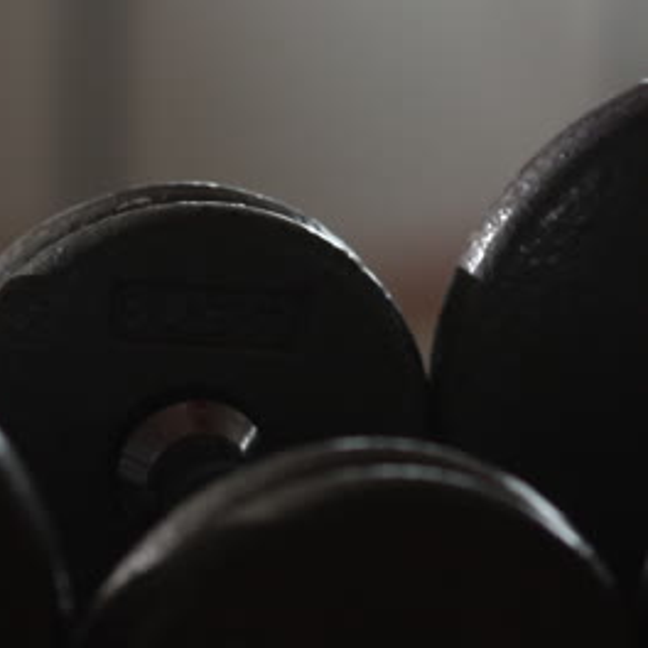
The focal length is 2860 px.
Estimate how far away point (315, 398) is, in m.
0.892
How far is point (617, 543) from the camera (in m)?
0.884
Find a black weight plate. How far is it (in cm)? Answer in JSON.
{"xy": [320, 467], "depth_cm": 69.6}
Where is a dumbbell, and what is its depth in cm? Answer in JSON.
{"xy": [175, 352], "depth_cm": 89.5}
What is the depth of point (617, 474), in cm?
88.9
